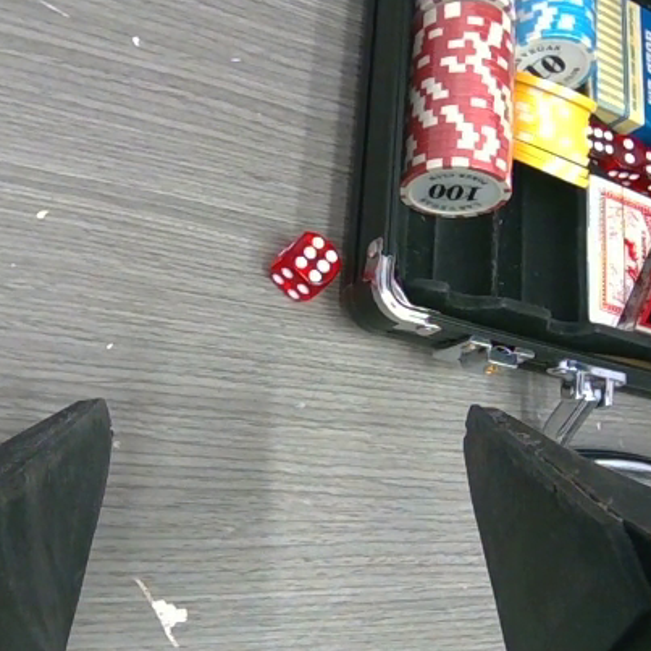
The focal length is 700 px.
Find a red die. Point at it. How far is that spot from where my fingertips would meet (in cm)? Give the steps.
Where the fingertips would meet: at (282, 422), depth: about 14.9 cm
Red die: at (304, 270), depth: about 23.2 cm
Forward = object depth - fingertip depth = 23.2 - 14.9 = 8.3 cm
Right of the fingertips: about 0.6 cm
Down from the fingertips: about -4.0 cm
Straight-line distance = sqrt(forward^2 + right^2 + down^2) = sqrt(8.3^2 + 0.6^2 + (-4.0)^2) = 9.2 cm
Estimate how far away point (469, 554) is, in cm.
26.0
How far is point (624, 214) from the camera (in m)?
0.296
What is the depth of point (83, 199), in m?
0.222
